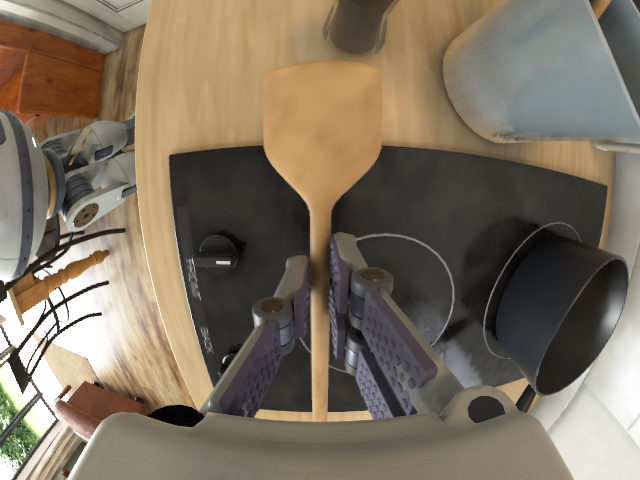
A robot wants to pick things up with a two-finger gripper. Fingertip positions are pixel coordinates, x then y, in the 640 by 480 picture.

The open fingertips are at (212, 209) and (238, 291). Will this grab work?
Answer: Yes

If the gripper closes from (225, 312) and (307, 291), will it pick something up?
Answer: No

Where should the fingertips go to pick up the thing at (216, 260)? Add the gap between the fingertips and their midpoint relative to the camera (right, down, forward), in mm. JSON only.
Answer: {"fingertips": [[190, 259], [253, 246]], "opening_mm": 60, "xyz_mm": [-81, 11, 200]}

